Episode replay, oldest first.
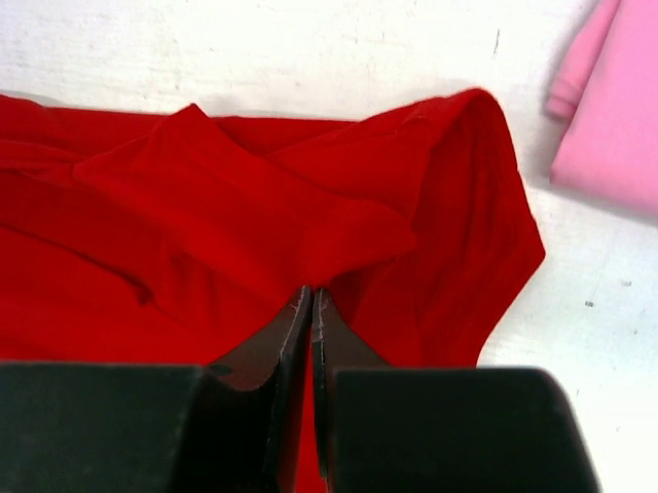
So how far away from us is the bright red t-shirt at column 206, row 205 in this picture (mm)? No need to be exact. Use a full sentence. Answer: The estimated depth of the bright red t-shirt at column 206, row 205 from the camera is 242 millimeters.
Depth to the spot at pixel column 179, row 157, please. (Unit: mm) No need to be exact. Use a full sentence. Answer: From the viewpoint of this photo, the spot at pixel column 179, row 157 is 244 millimeters away.
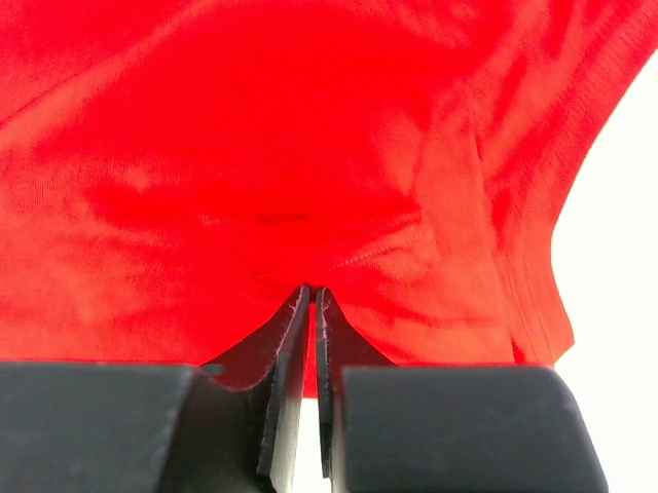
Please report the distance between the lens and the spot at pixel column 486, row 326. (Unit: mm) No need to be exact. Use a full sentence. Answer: Seen from the camera, the spot at pixel column 486, row 326 lies at a depth of 188 millimeters.
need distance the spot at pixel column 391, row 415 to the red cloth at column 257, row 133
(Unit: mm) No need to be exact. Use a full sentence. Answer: The vector from the spot at pixel column 391, row 415 to the red cloth at column 257, row 133 has a length of 143 millimeters.
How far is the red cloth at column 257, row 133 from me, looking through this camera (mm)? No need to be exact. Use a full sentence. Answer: From the look of it, the red cloth at column 257, row 133 is 159 millimeters from the camera.
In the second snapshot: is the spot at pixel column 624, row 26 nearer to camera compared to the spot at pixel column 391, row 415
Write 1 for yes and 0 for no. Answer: 0
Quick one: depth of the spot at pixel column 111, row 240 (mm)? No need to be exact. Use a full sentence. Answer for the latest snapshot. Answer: The depth at the spot at pixel column 111, row 240 is 171 millimeters.
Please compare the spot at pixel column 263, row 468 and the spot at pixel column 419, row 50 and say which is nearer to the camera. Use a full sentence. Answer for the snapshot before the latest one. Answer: Comparing the spot at pixel column 263, row 468 with the spot at pixel column 419, row 50, the nearer to the camera is the spot at pixel column 263, row 468.
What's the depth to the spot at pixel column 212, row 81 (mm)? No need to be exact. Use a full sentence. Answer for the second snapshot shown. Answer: Looking through the camera, the spot at pixel column 212, row 81 is about 150 millimeters away.
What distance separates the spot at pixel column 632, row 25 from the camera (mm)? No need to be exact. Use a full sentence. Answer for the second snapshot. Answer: The image puts the spot at pixel column 632, row 25 at a depth of 147 millimeters.
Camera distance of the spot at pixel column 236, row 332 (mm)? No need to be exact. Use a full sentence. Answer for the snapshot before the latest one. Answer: The spot at pixel column 236, row 332 appears at a camera distance of 253 millimeters.
